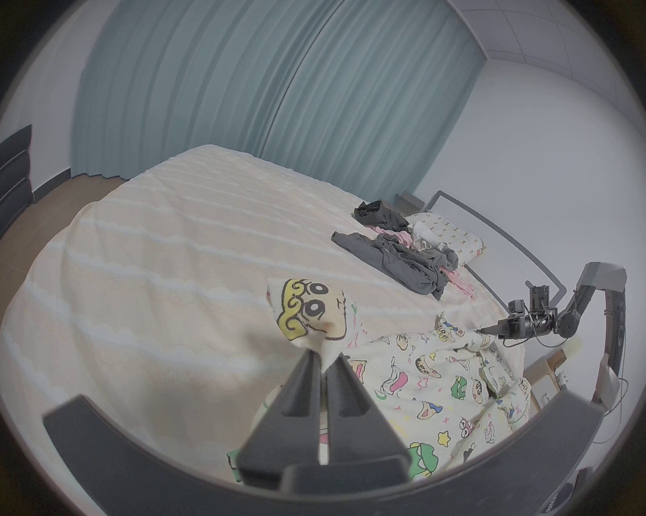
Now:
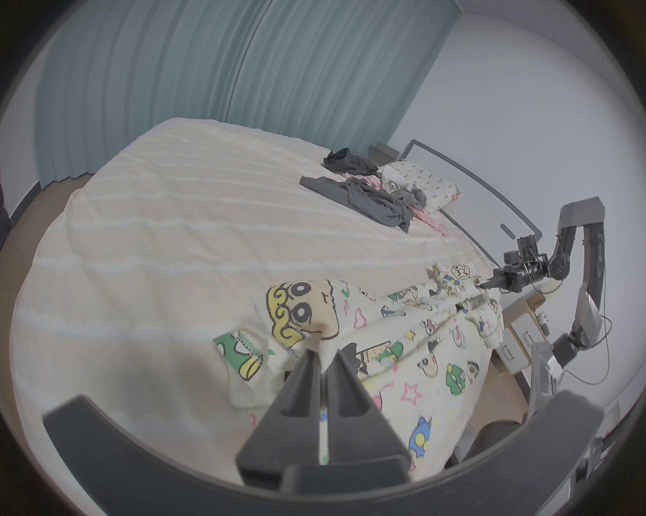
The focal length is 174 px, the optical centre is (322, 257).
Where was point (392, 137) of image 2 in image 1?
[418, 187]
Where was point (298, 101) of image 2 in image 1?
[332, 145]
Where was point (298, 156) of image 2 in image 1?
[329, 204]
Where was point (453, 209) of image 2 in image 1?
[477, 264]
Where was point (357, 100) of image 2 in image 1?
[387, 149]
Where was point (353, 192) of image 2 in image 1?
[388, 255]
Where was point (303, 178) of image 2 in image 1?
[335, 234]
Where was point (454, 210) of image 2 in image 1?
[478, 265]
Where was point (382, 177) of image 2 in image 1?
[412, 234]
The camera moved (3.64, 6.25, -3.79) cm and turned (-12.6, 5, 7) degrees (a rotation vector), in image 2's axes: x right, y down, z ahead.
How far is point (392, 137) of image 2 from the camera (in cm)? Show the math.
Same point in image 1: (418, 187)
Lens distortion: too large to triangulate
Depth ≈ 167.6 cm
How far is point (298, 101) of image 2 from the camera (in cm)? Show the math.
Same point in image 1: (332, 145)
Lens distortion: too large to triangulate
Depth ≈ 105.6 cm
